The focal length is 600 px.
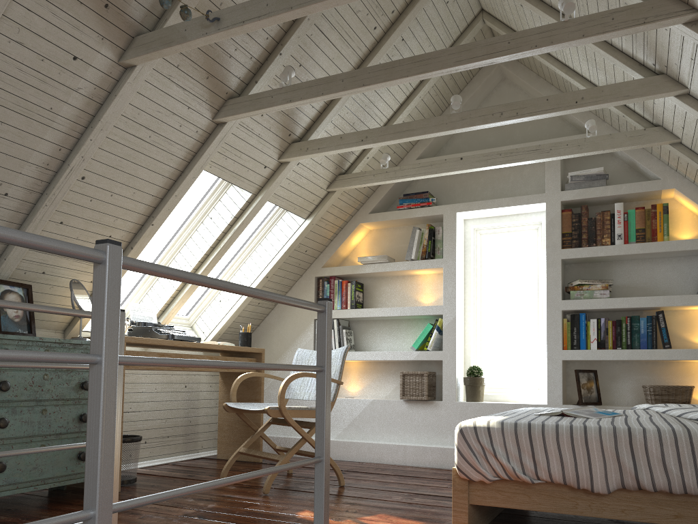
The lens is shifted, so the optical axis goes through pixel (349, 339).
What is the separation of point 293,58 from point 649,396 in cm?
279

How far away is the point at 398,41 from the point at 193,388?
106 inches

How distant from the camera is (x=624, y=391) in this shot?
12.6ft

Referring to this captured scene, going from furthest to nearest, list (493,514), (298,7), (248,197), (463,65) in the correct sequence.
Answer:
1. (248,197)
2. (493,514)
3. (463,65)
4. (298,7)

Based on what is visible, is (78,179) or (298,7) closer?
(298,7)

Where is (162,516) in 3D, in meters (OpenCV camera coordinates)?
(-0.80, 0.76, 2.56)

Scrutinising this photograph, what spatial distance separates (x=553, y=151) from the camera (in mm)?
3426

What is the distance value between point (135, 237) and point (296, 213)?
1.18 meters

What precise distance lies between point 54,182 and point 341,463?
2556 millimetres

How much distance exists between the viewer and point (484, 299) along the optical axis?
4452mm

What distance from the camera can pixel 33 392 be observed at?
2.63m

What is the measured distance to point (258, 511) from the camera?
2.68 meters

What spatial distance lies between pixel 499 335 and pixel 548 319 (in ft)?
1.75

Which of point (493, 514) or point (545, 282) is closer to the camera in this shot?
point (493, 514)

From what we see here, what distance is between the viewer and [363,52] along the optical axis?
3330 mm

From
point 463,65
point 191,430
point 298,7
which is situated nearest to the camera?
point 298,7

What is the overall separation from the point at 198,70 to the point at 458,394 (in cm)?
260

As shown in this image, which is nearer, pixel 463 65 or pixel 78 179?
pixel 463 65

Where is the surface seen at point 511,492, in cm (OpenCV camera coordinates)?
(59, 55, 217)

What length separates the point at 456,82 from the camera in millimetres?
4122

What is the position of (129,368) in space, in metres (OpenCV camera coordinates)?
(-1.18, 0.15, 3.22)

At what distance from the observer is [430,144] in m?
4.35

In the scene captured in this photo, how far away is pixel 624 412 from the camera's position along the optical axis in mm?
2590
